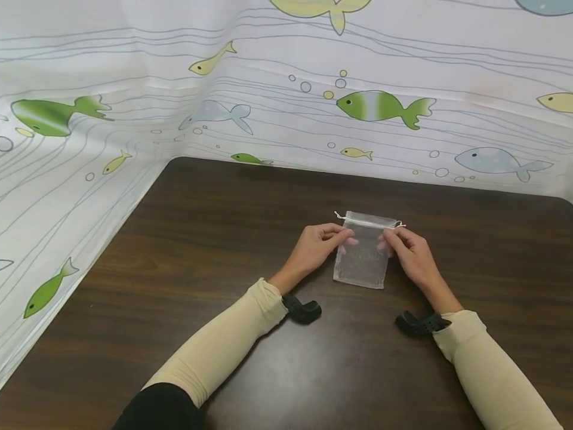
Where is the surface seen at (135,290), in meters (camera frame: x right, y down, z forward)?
(-0.250, 0.140, 0.488)

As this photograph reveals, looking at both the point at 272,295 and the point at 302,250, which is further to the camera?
the point at 302,250

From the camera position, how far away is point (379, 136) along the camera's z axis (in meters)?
0.55

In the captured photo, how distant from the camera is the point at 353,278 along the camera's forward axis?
488 millimetres

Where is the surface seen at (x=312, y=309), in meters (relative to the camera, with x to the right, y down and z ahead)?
(0.042, 0.167, 0.438)

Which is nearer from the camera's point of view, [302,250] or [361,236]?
[302,250]

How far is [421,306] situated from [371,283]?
0.09 metres

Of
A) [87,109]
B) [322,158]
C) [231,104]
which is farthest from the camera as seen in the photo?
[322,158]

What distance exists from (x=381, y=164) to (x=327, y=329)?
0.40 m

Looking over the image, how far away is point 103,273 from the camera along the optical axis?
51.4 cm

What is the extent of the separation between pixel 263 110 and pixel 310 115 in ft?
0.32

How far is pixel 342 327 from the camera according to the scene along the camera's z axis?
44.4cm

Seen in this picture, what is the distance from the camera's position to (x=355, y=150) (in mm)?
591

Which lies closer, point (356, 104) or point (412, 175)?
point (356, 104)

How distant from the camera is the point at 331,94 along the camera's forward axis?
487 mm

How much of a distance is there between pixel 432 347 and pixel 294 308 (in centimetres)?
23.2

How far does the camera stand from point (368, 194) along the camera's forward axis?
26.54 inches

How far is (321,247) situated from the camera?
47.9 cm

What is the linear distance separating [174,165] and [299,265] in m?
0.46

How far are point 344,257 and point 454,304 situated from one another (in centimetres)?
19.3

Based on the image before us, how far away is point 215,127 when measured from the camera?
63.2 cm

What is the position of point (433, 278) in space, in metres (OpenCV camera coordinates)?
(0.246, 0.118, 0.443)

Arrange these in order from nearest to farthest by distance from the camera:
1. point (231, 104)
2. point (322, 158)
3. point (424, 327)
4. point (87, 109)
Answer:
point (424, 327) → point (87, 109) → point (231, 104) → point (322, 158)
